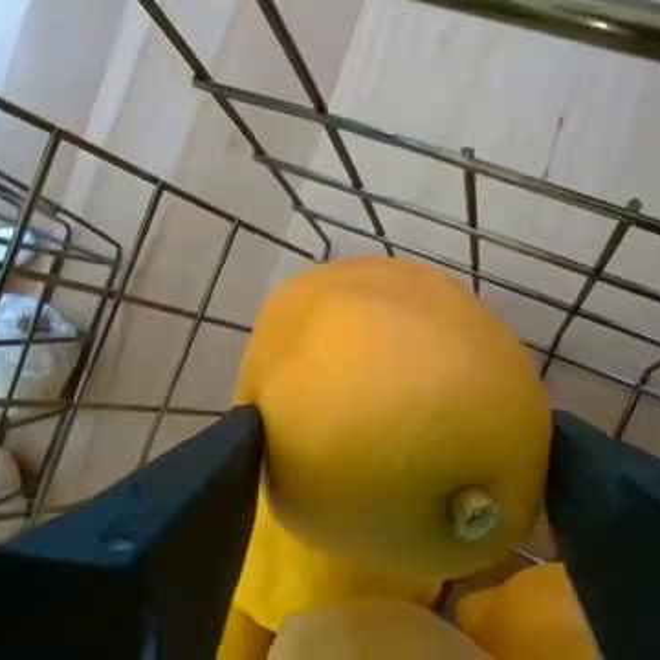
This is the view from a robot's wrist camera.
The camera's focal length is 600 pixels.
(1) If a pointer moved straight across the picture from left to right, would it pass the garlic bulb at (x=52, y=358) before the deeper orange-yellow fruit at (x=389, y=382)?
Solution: yes
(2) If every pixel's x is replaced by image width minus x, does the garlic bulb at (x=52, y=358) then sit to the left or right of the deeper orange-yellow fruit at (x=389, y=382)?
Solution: right
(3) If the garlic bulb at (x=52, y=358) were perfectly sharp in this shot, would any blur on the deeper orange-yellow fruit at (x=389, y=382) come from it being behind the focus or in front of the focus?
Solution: in front of the focus
